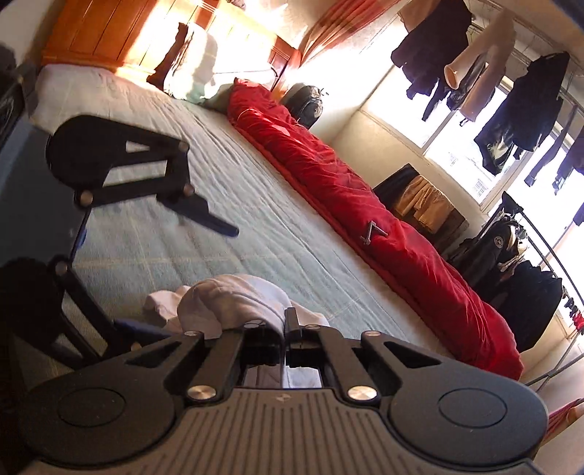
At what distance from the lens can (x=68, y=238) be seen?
110 mm

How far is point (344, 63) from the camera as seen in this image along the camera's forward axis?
1866 millimetres

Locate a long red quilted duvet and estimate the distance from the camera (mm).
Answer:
(365, 205), 974 mm

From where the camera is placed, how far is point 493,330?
2.408 feet

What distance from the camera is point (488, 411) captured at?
40 millimetres

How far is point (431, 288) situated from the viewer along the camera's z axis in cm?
74.6

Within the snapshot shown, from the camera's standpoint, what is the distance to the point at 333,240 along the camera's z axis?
798mm

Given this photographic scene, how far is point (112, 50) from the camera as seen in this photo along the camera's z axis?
76.2 cm

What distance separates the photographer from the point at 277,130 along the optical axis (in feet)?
3.56

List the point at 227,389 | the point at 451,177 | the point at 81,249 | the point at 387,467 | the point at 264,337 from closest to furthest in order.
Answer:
the point at 387,467 < the point at 227,389 < the point at 264,337 < the point at 81,249 < the point at 451,177

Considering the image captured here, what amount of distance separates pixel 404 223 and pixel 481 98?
4.134 ft

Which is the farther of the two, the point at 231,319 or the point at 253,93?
the point at 253,93

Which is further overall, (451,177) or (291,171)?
(451,177)

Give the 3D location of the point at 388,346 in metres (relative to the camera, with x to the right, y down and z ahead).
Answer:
(0.035, 0.031, 0.081)

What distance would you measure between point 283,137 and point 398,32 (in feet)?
6.88

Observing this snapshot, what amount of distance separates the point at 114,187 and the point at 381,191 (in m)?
1.96

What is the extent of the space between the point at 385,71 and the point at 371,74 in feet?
0.86

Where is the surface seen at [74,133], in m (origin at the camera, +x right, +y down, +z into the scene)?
(-0.114, -0.064, 0.106)
